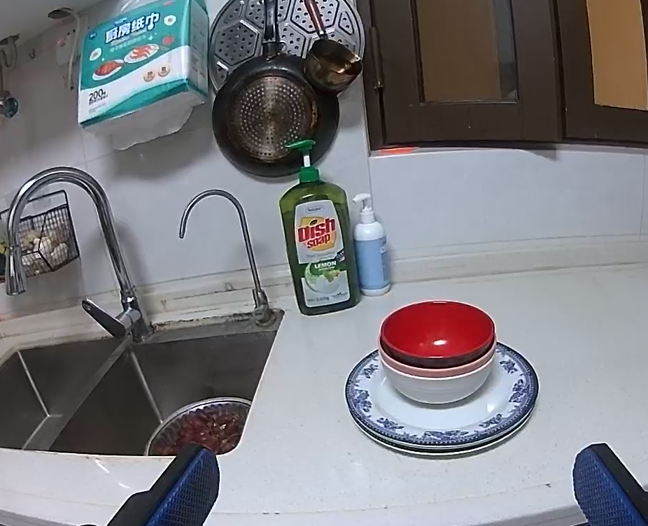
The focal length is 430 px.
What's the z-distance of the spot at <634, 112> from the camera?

72.7 cm

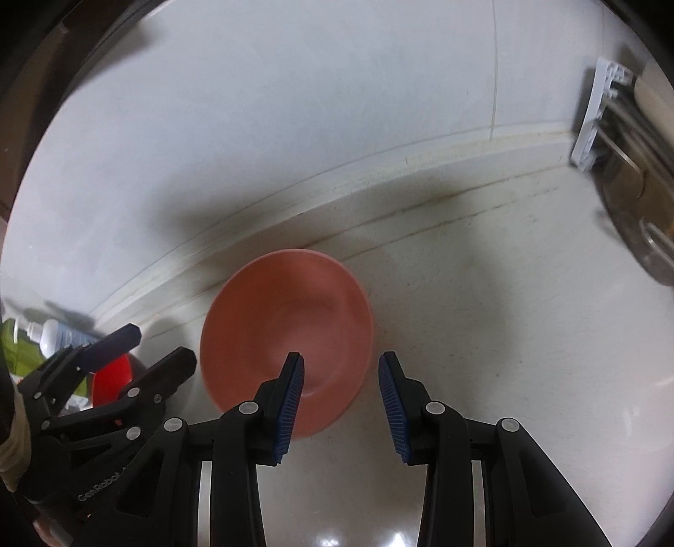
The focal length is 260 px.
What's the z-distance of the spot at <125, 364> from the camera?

20.1 cm

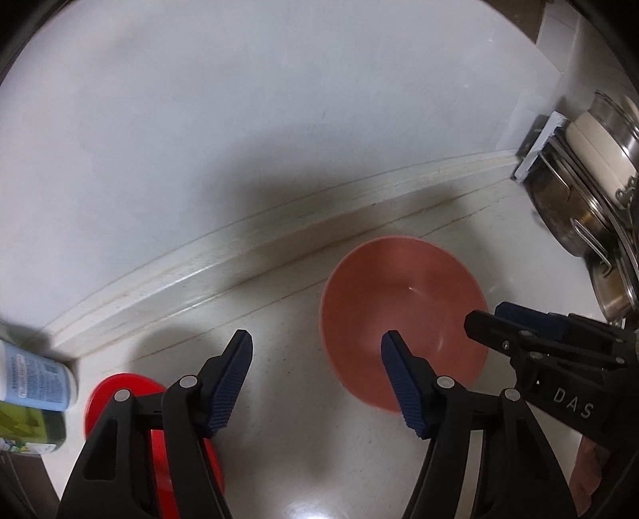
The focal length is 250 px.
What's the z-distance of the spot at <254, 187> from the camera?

15.1 cm

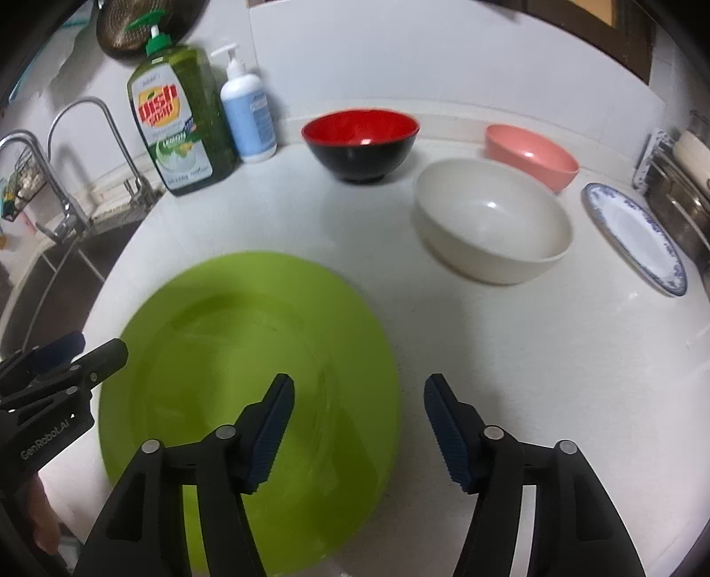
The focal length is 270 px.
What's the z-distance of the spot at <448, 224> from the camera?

22.4 cm

